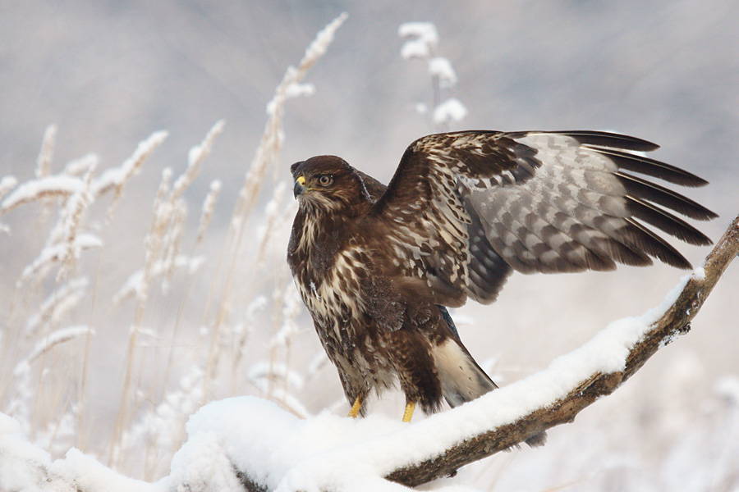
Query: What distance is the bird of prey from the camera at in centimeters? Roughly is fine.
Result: 87cm
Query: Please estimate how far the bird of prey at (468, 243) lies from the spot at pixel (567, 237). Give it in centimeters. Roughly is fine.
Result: 11cm
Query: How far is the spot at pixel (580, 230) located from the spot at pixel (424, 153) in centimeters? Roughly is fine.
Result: 18cm
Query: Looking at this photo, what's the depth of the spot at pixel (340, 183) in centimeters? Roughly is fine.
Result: 86cm
